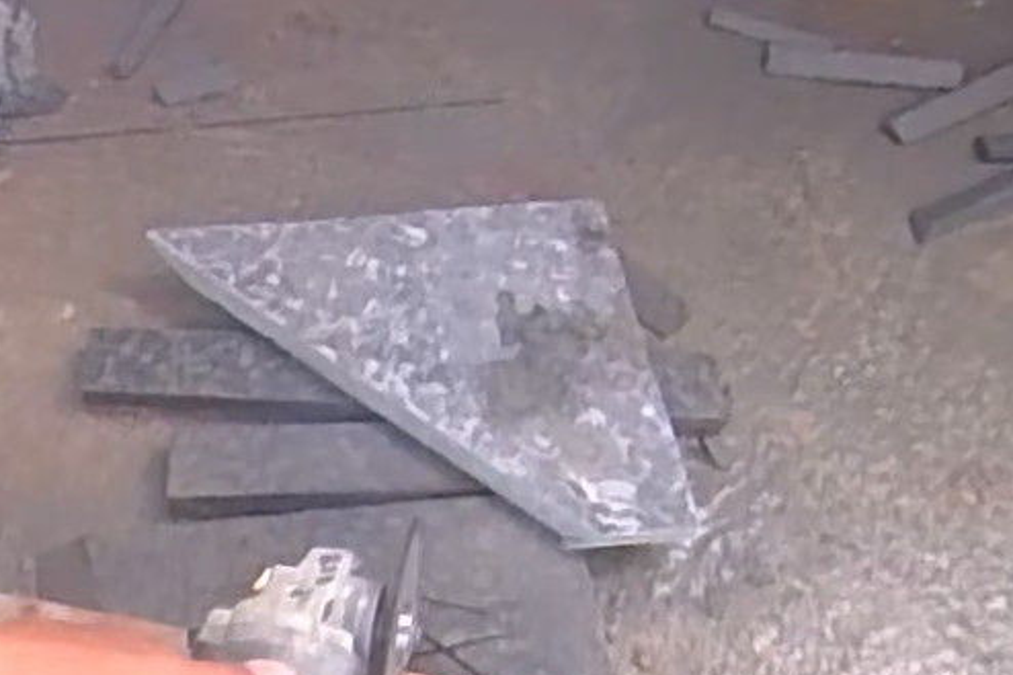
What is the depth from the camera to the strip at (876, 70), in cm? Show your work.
Edges: (764, 57), (963, 79)
Physical size across the view ~ 14.1 cm
Size in the image = sqrt((963 - 764)**2 + (79 - 57)**2) = 200 px
Focal length ~ 1330 px
Depth = focal length * physical size / size in the image = 1330 * 14.1 / 200 = 93.8 cm
